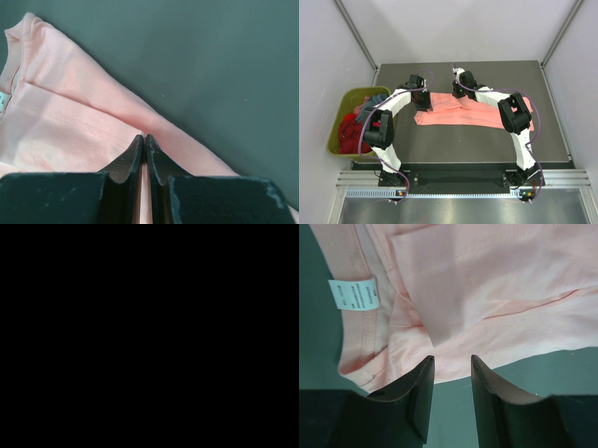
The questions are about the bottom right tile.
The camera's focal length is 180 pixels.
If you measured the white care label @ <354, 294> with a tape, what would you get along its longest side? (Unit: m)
That's around 0.035 metres.
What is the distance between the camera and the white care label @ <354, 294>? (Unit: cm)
Estimated at 14.3 centimetres.
